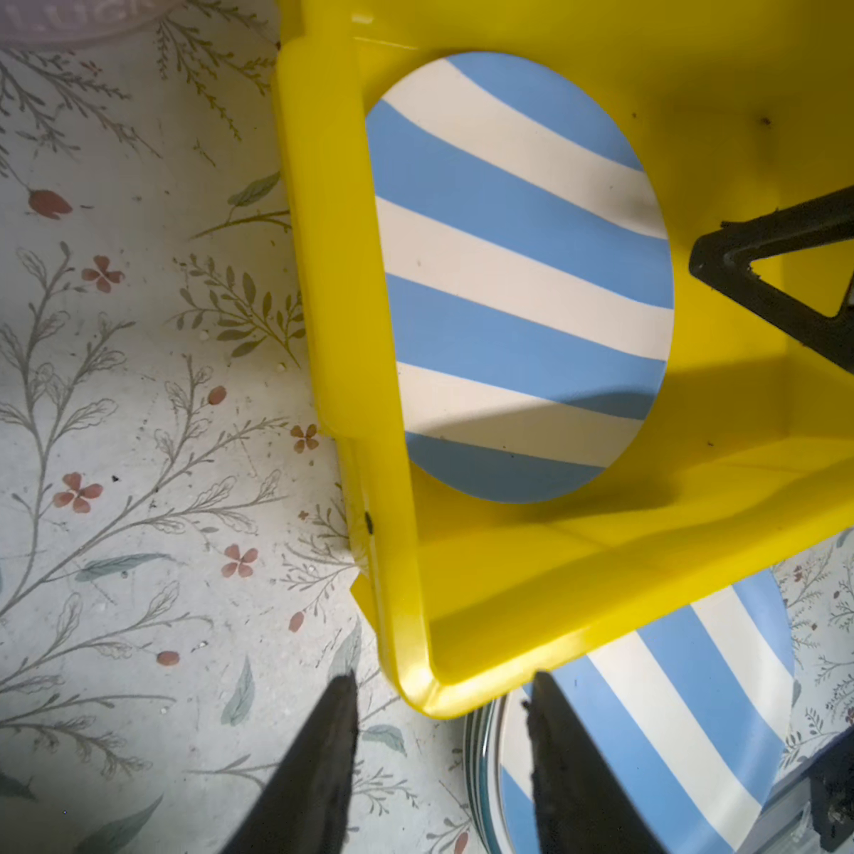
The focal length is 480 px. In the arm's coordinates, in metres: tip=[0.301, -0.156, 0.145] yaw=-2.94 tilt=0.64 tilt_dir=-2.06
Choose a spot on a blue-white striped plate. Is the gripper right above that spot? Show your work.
Blue-white striped plate: at (525, 247)
Where the gripper would land: (376, 636)
Gap right in the image ≈ 0.100 m
Gap up in the image ≈ 0.134 m
Image right, in the arm's axes = (cos(yaw), sin(yaw)) = (cos(-2.94), sin(-2.94)) = (-0.980, -0.200)
Image up, in the arm's axes = (-sin(yaw), cos(yaw)) = (0.200, -0.980)
Move = gap right × image right + gap up × image up = 0.100 × (-0.980, -0.200) + 0.134 × (0.200, -0.980) = (-0.071, -0.151) m
Goal = tip + move = (0.301, -0.156) + (-0.071, -0.151) = (0.230, -0.307) m
Distance to move = √((-0.071)² + (-0.151)²) = 0.167 m
Lined up (within 0.02 m)? 0.167 ≥ 0.02, so no
